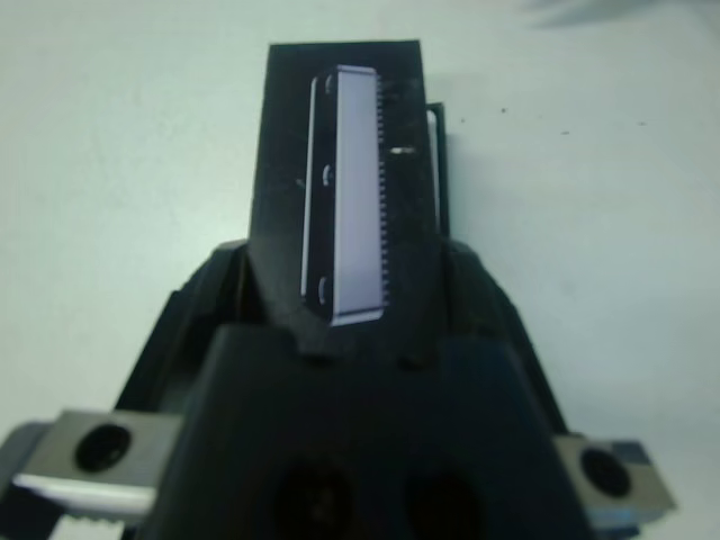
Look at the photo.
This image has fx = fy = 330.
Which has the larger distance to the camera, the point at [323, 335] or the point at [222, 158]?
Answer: The point at [222, 158]
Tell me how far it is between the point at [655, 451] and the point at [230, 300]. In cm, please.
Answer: Roughly 18.0 centimeters
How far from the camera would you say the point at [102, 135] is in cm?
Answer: Roughly 21.1 centimeters
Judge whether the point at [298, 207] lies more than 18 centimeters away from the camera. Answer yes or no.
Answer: No
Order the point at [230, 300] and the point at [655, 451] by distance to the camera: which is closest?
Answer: The point at [230, 300]
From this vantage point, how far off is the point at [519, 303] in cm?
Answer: Roughly 15.3 centimeters
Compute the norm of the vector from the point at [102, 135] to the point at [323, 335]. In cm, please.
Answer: Roughly 21.9 centimeters
